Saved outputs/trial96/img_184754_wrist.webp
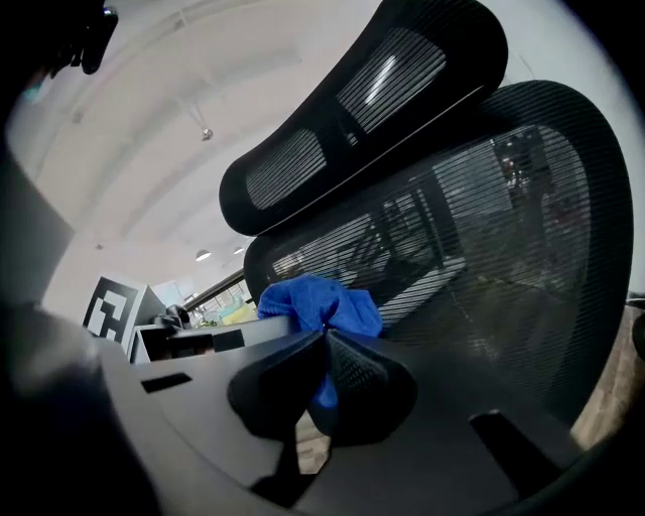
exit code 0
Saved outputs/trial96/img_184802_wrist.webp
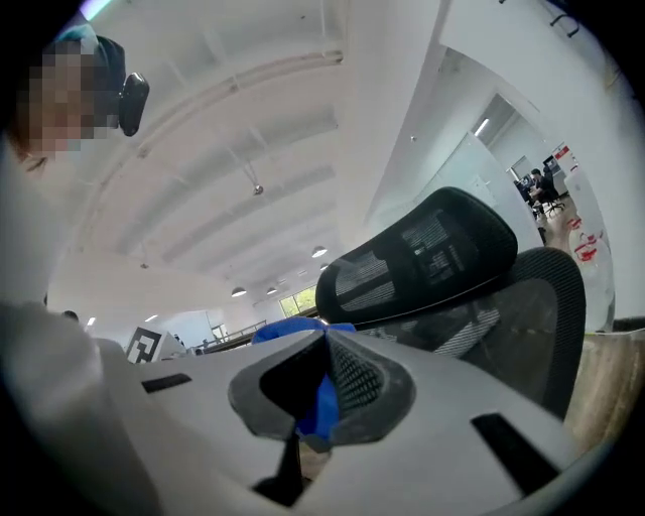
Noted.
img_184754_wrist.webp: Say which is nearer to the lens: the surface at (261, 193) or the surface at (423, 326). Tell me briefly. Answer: That's the surface at (423, 326).
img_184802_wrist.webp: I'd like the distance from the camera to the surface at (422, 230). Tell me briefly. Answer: Roughly 21.9 centimetres from the viewpoint.
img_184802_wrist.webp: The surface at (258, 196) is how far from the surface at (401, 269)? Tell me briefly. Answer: I'd say 373.9 centimetres.
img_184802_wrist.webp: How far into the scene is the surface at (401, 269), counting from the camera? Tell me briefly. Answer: 24.8 centimetres from the camera.
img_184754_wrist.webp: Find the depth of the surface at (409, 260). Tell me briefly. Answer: Looks like 12.8 centimetres.
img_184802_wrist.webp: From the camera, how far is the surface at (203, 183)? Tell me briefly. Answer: 218.5 centimetres.
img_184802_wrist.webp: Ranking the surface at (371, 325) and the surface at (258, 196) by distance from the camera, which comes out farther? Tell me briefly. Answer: The surface at (258, 196) is deeper.
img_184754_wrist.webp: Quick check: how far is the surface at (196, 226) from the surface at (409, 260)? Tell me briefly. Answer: Roughly 585.1 centimetres in a straight line.
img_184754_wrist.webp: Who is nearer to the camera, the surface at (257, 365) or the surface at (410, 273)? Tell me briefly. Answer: Looks like the surface at (257, 365).
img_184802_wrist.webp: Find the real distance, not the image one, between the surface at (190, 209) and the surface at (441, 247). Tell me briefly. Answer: The distance is about 392.6 centimetres.
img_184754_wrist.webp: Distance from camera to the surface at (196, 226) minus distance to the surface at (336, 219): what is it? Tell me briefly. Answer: 384.5 centimetres more distance.
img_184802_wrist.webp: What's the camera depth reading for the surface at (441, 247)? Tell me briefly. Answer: The surface at (441, 247) sits about 19.2 centimetres away.
